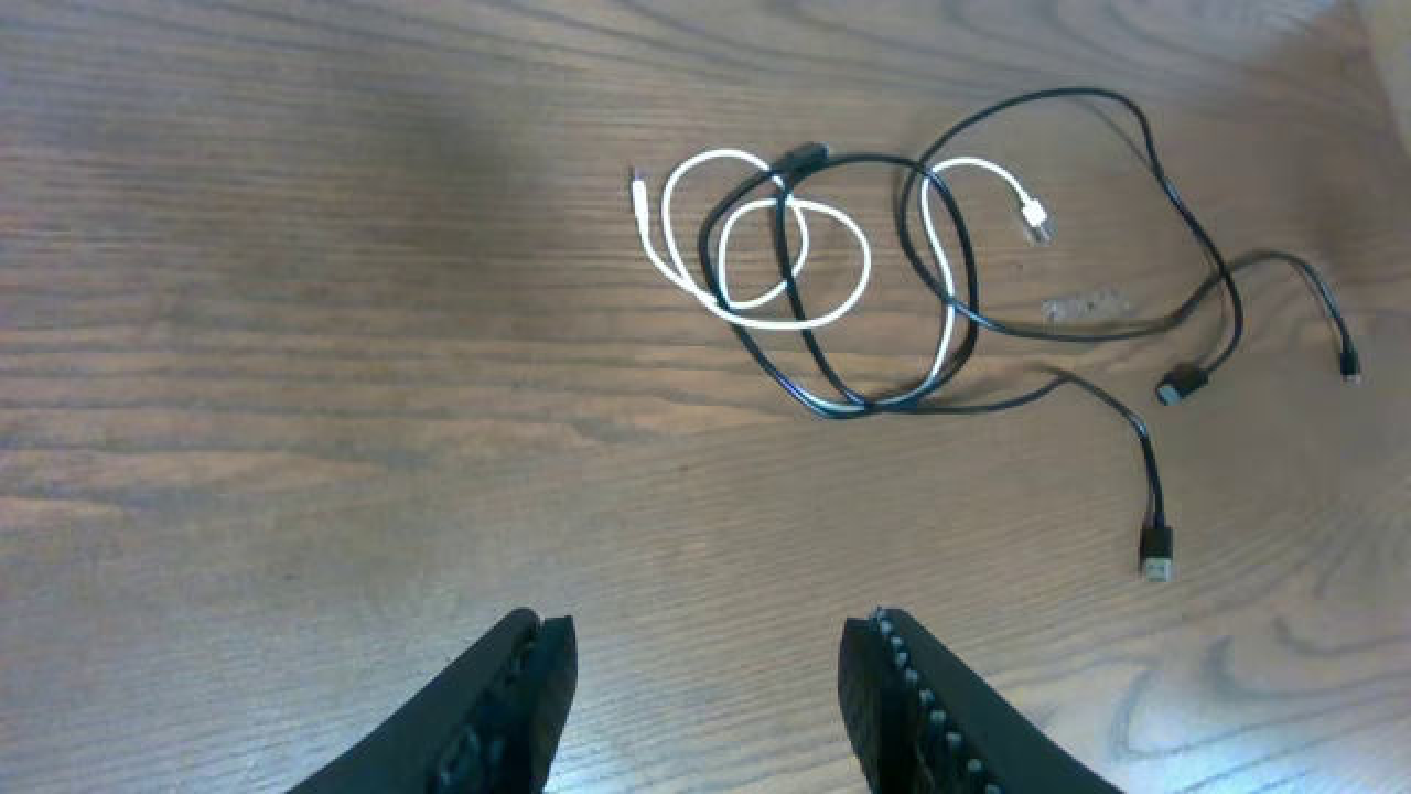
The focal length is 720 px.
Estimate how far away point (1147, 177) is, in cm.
52.7
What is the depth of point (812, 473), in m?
0.366
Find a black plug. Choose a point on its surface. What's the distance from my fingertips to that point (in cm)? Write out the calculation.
Where the fingertips would meet: pixel (704, 652), depth ≈ 9.5 cm
Black plug: pixel (1158, 543), depth ≈ 44.2 cm
Forward = object depth − fingertip depth = 44.2 − 9.5 = 34.7 cm
Right of the fingertips ≈ 27.9 cm
Down from the fingertips ≈ 5.7 cm
Distance = √(forward² + right² + down²) = √(34.7² + 27.9² + 5.7²) = 44.9 cm
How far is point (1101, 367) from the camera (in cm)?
46.5
